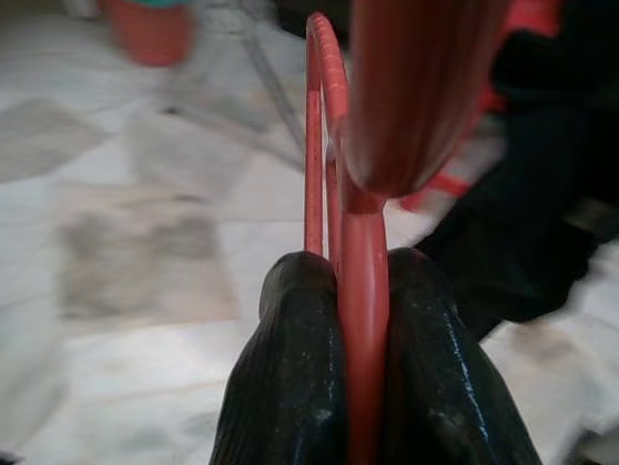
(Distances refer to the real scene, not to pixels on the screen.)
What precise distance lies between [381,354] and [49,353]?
2.992ft

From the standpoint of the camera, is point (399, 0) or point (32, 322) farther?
point (32, 322)

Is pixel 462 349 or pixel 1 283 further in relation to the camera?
pixel 1 283

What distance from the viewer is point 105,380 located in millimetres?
792

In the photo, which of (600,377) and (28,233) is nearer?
(600,377)

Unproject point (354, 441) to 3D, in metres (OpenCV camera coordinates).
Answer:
(0.007, 0.032, 0.067)

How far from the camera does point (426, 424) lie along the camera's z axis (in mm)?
56

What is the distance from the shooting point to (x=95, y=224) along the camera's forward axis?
0.953 meters

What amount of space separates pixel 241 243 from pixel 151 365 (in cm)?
29.0

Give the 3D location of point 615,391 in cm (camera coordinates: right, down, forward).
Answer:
(56.3, 29.2, 81.2)

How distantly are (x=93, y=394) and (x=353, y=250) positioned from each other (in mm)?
852

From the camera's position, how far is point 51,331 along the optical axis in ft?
2.735

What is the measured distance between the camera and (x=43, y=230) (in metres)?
0.943

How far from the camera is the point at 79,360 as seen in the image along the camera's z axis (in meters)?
0.809

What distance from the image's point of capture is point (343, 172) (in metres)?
0.072

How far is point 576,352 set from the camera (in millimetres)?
849

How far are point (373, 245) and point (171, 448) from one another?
2.580ft
